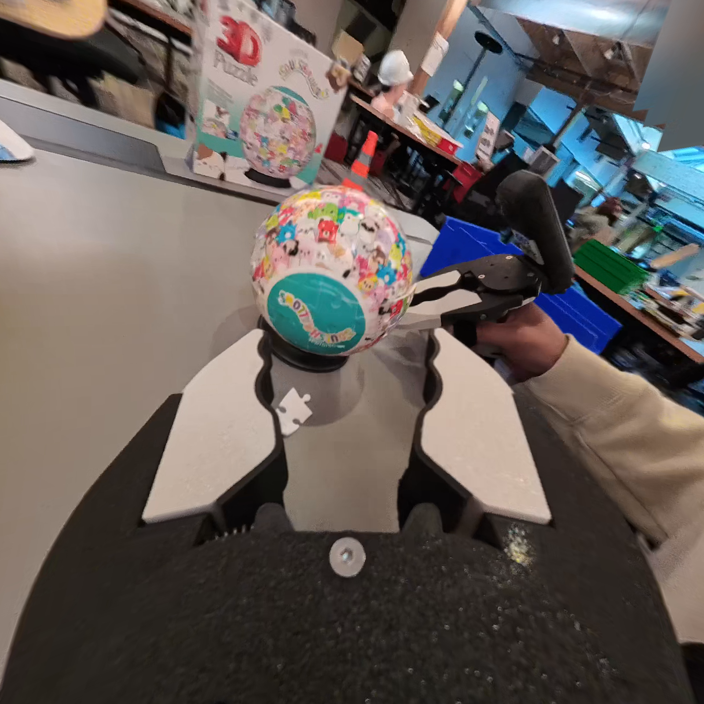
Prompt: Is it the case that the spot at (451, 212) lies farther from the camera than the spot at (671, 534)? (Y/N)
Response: Y

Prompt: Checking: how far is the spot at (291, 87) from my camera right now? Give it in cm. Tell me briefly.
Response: Estimated at 40 cm.

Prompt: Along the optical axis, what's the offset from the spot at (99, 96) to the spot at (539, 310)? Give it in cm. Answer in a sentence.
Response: My estimate is -181 cm.

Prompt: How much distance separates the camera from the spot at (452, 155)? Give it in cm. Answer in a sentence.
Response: It's roughly 303 cm from the lens.

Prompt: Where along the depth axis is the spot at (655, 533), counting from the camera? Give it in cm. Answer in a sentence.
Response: Its depth is about 28 cm.

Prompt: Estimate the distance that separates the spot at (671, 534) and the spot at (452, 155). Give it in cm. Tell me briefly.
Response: About 360 cm apart.

